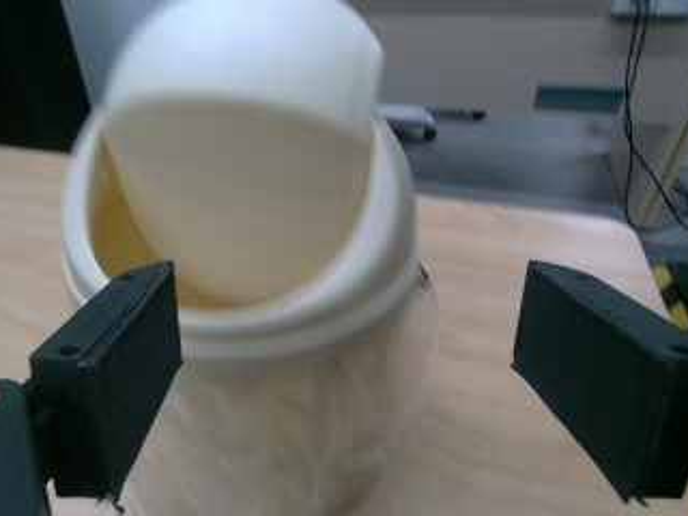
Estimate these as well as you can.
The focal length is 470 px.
The distance from the camera to pixel (523, 136) is 72in.
The 3D distance between pixel (439, 115) and pixel (523, 136) comes to 15in.
For pixel (665, 95) versus pixel (439, 115), closer to the camera is pixel (665, 95).
